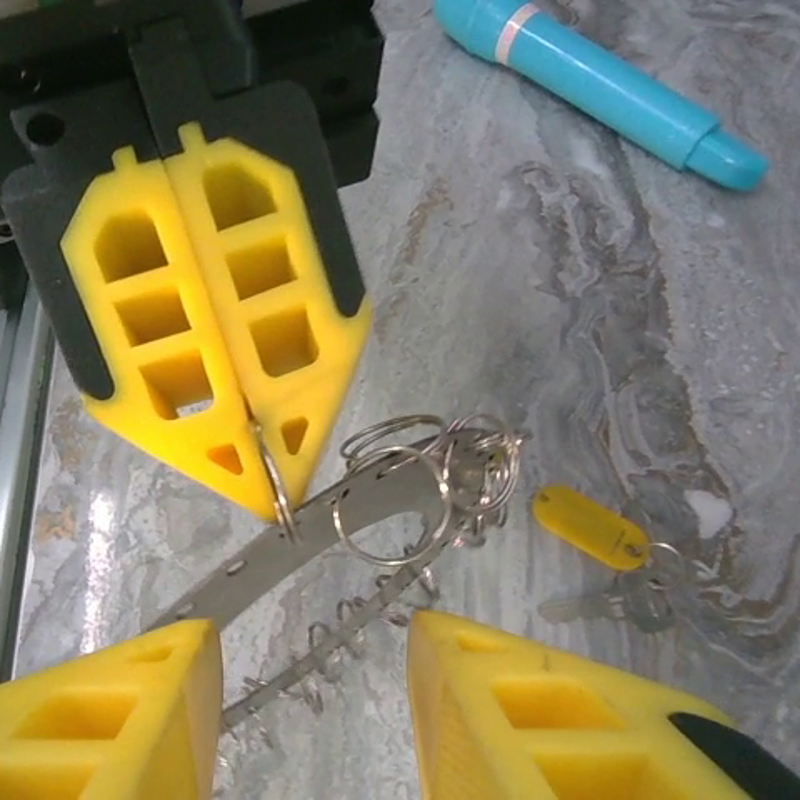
**The gripper needs to line up with the yellow-headed tag; what side-to-side move does that take?**
right by 4 inches

**Along the approach vector, what's the offset from the TCP to the yellow-headed tag?**
6 inches

